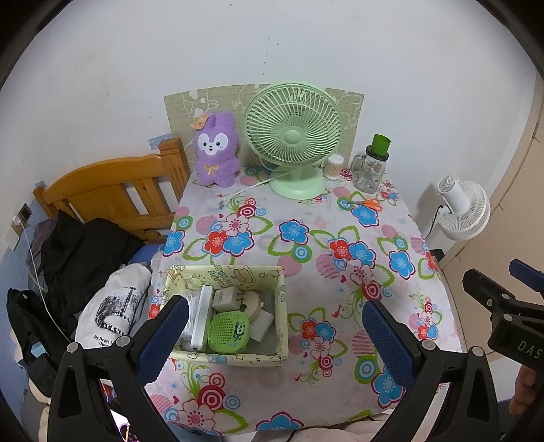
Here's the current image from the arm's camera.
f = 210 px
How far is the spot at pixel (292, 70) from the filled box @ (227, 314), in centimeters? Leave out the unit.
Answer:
61.6
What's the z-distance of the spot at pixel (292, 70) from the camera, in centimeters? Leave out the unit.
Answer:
43.9
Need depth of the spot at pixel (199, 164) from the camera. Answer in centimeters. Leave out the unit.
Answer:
56.8
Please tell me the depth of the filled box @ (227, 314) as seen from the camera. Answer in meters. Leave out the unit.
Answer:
0.342
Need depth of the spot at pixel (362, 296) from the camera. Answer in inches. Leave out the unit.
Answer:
16.0
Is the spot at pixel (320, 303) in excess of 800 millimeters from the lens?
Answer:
Nope
